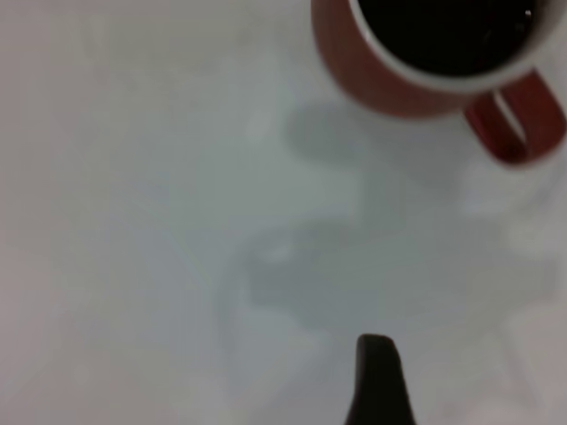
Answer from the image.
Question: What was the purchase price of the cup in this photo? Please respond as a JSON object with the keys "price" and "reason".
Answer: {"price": null, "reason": "The purchase price cannot be determined from the photo."}

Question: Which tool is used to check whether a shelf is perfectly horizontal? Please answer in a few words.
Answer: A spirit level.

Question: Is the gap between the camera and the spot at (188, 83) smaller than 200 mm? Answer yes or no.
Answer: No.

Question: depth of the cup seen at (399, 76)
Use millimetres.
Answer: Approx. 215 mm.

Question: Depth estimate for the spot at (12, 288), please. Use millimetres.
Answer: Approx. 301 mm.

Question: Could you work out the distance between the spot at (12, 288) and the cup seen at (399, 76)? Use millimetres.
Answer: Approx. 226 mm.

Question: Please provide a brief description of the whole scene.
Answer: A red cup with a pale rim, a dark interior and a handle stands on a pale, smooth surface, partly cut off by the upper right of the frame. Soft shadows fall across the surface, and a dark, tapered part, probably belonging to the gripper, is visible at the bottom edge. The image is somewhat blurred.

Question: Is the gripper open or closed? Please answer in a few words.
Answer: Cannot be determined from this view.

